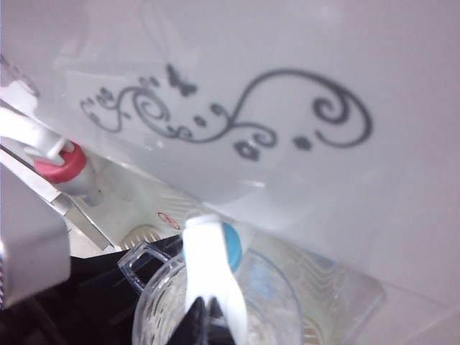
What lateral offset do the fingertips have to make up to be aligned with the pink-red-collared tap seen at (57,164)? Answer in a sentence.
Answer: It's 9cm left.
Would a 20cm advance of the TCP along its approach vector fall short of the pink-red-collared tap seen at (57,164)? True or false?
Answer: false
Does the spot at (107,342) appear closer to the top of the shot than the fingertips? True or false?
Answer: False.
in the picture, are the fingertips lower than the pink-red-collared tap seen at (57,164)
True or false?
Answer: True.
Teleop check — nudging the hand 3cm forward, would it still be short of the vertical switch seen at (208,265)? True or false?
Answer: false
